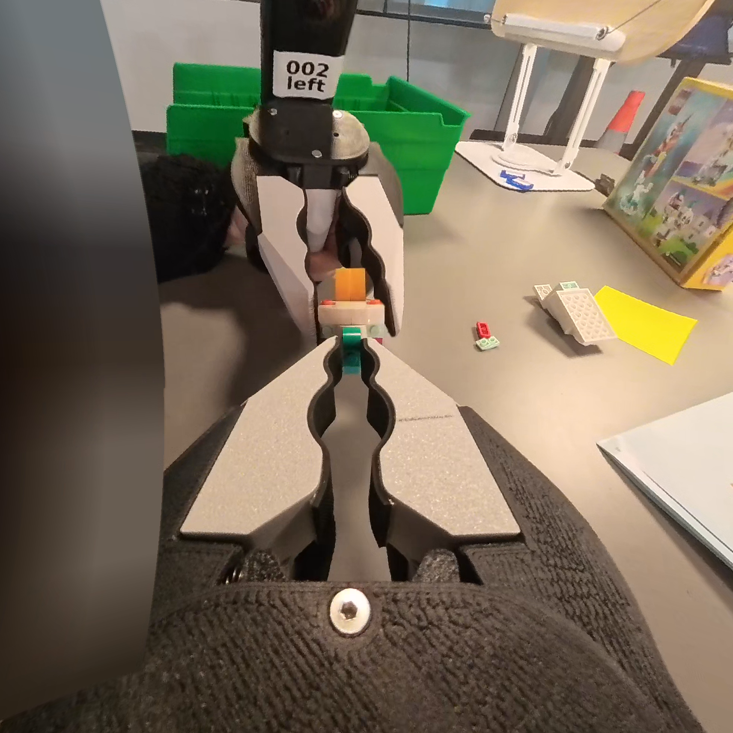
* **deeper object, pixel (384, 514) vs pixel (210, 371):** Pixel (210, 371).
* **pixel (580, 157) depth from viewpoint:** 68.5 centimeters.
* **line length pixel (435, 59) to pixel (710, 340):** 288.9 centimeters.
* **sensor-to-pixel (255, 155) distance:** 19.7 centimeters.
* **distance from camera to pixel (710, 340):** 30.6 centimeters.
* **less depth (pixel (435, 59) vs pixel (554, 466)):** Pixel (554, 466).
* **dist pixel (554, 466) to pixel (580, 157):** 72.9 centimeters.
